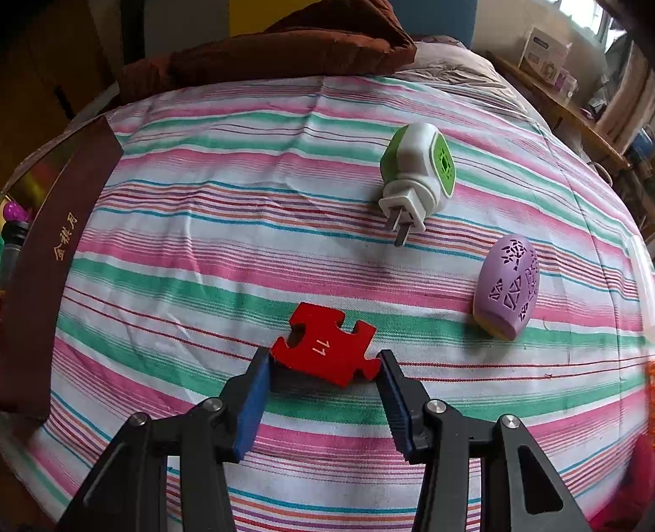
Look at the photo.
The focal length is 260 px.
Measured in 3D, the distance from the spot at pixel (387, 317) to the spot at pixel (546, 303) is 127 millimeters.
The spot at pixel (184, 284) appears at a camera distance of 134 millimeters.
Looking through the camera, the spot at pixel (437, 308) is about 135 millimeters away.
The segment joining the spot at pixel (137, 445) and the spot at pixel (336, 87) has a length of 342 millimeters.
Between the spot at pixel (335, 381) and the spot at pixel (546, 303), the one closer to the camera is the spot at pixel (335, 381).
In camera coordinates, the spot at pixel (387, 317) has a depth of 131 millimeters.
Along the camera's viewing axis, the spot at pixel (137, 445) is 46 millimeters out.
